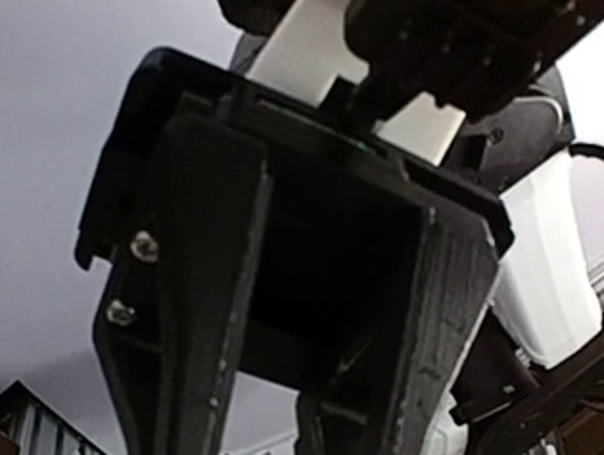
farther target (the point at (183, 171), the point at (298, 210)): The point at (298, 210).
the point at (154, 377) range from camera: 13 cm.
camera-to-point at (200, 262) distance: 11 cm.
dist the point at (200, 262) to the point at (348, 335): 6 cm.
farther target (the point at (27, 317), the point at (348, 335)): The point at (27, 317).
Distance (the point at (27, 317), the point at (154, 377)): 46 cm.
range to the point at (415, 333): 12 cm.
